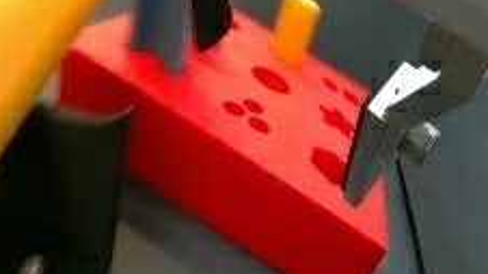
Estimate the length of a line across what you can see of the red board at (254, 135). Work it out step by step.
True size ≈ 22.5 cm
Endpoints: (91, 28), (385, 222)
Size in pixels = √((385 − 91)² + (222 − 28)²) = 352 px
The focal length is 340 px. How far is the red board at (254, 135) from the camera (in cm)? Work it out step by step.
Distance from the camera = focal length × true size ÷ size in pixels = 340 × 22.5 ÷ 352 = 21.7 cm
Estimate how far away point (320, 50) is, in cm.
52.8
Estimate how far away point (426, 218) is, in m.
0.325
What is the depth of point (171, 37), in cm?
22.9
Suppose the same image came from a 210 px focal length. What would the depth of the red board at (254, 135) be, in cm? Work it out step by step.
Distance from the camera = focal length × true size ÷ size in pixels = 210 × 22.5 ÷ 352 = 13.4 cm
